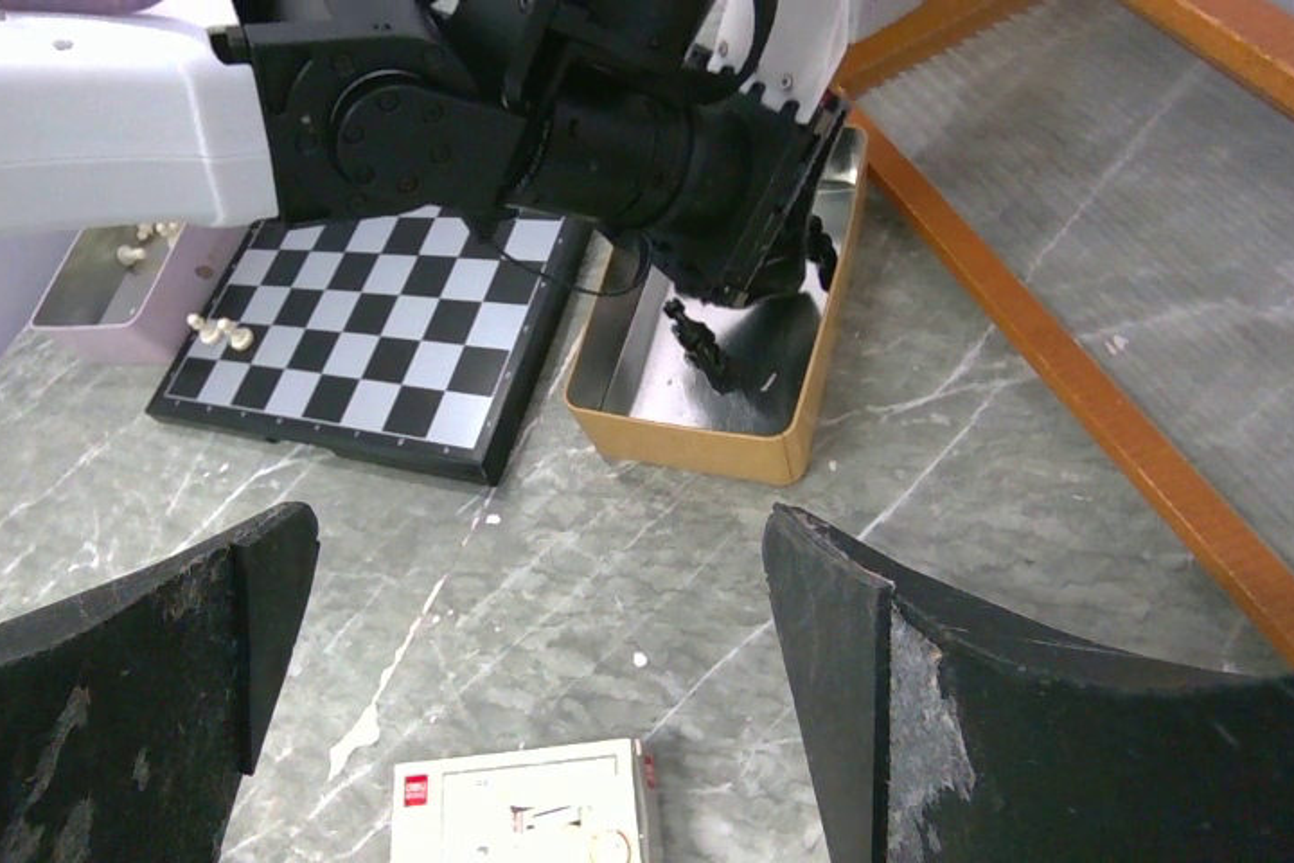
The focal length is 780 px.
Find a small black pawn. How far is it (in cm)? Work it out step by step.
Location: (698, 342)
Edges: (672, 298), (727, 391)
Size in pixels = √((727 - 672)² + (391 - 298)²) = 108 px
True size ≈ 6.1 cm
Depth = focal length × true size / size in pixels = 780 × 6.1 / 108 = 44.1 cm
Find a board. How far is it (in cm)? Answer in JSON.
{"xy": [403, 324], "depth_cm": 49.4}
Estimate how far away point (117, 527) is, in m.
0.519
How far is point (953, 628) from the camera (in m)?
0.083
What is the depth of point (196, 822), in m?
0.103
